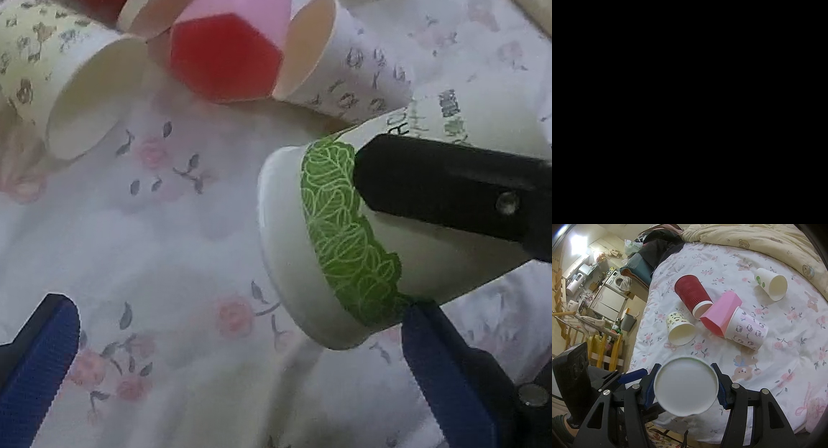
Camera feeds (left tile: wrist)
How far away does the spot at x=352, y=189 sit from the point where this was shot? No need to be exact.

11 cm

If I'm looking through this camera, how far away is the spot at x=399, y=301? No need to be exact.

12 cm

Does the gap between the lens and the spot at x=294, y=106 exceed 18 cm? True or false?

true

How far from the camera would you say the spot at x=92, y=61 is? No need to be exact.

17 cm

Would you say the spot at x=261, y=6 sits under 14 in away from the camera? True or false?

true

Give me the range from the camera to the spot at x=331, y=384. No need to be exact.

21 cm

